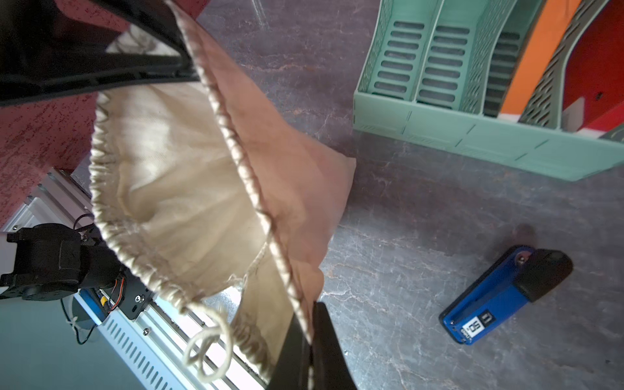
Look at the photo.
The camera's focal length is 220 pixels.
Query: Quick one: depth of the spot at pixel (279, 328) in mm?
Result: 108 mm
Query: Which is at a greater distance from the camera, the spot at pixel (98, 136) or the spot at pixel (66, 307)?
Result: The spot at pixel (66, 307)
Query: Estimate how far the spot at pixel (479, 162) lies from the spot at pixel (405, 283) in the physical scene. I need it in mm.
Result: 213 mm
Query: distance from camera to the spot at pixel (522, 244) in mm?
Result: 305 mm
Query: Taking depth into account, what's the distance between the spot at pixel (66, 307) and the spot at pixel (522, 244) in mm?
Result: 749 mm
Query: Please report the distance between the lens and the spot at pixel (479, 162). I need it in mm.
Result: 346 mm
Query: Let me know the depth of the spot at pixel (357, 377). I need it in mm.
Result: 295 mm
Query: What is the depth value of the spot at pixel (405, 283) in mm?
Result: 317 mm
